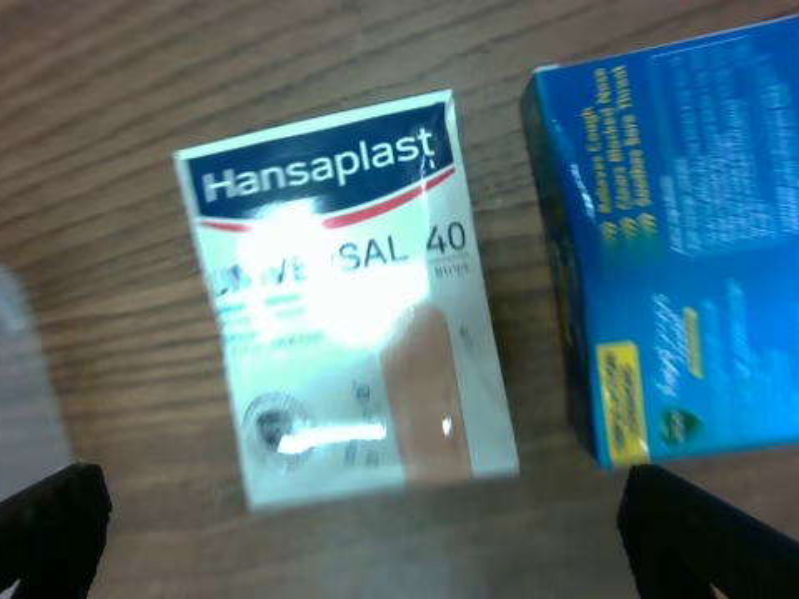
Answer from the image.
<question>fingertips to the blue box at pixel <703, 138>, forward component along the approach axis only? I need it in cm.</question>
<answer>~7.2 centimeters</answer>
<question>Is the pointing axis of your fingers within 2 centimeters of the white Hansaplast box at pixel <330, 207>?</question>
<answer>no</answer>
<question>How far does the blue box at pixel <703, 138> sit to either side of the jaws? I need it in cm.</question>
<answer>8.9 centimeters right</answer>
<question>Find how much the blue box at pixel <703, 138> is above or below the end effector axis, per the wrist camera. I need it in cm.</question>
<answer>5.1 centimeters up</answer>
